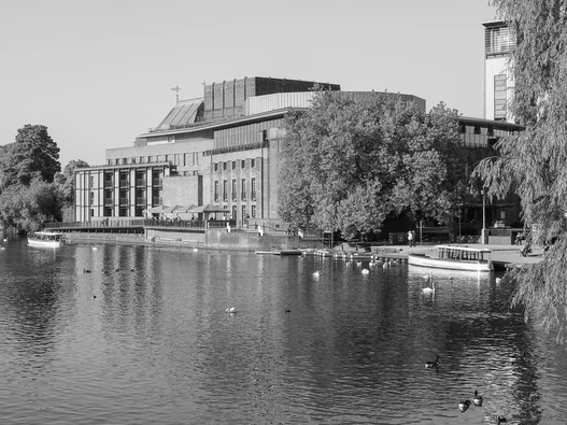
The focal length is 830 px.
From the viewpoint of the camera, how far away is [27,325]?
2032 inches

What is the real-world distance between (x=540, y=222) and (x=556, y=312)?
309cm

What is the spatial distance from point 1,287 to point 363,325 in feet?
121

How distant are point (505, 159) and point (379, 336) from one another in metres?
20.2

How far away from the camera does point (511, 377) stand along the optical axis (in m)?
37.2

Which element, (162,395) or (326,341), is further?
(326,341)

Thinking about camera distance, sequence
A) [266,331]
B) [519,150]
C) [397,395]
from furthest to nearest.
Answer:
[266,331] > [397,395] > [519,150]

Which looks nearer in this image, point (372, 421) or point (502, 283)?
point (372, 421)

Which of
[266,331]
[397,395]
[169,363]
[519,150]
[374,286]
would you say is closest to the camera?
[519,150]

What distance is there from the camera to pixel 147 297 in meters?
65.7

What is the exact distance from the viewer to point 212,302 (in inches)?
2436

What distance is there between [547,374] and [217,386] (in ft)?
48.1

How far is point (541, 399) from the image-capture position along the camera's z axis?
1322 inches

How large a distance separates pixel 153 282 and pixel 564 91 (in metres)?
56.1

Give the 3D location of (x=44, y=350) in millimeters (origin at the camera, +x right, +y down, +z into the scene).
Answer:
(-12548, 7235, 43713)

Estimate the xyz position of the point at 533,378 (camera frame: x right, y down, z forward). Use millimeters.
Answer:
(11024, 7318, 36851)

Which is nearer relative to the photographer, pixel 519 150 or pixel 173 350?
pixel 519 150

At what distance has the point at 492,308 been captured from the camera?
57.3 m

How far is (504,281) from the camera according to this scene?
7285cm

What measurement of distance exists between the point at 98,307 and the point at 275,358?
22834 mm

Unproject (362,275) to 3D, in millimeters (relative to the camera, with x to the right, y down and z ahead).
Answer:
(7456, 6026, 79113)

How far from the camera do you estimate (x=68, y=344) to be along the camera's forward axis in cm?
4531

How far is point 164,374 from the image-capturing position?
38.1 metres
